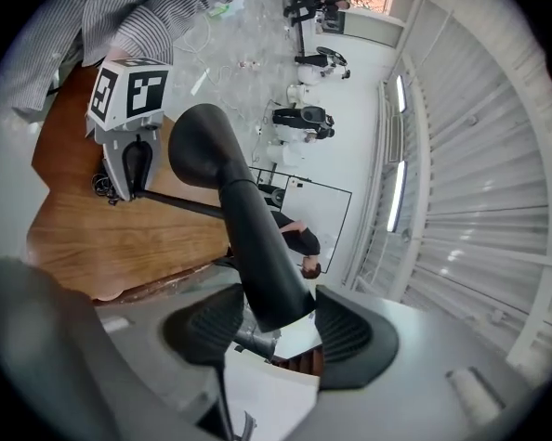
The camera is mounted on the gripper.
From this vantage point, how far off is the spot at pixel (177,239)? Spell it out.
Fifty-five centimetres.

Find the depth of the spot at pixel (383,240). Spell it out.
Two hundred forty-eight centimetres.

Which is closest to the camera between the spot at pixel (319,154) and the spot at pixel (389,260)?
The spot at pixel (389,260).

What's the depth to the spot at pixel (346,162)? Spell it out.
Three hundred twenty-one centimetres.

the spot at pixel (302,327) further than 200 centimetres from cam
Yes.

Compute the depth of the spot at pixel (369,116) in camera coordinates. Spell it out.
Two hundred ninety-six centimetres.

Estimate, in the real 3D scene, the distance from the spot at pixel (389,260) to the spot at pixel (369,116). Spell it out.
Three hundred eighty-six centimetres.

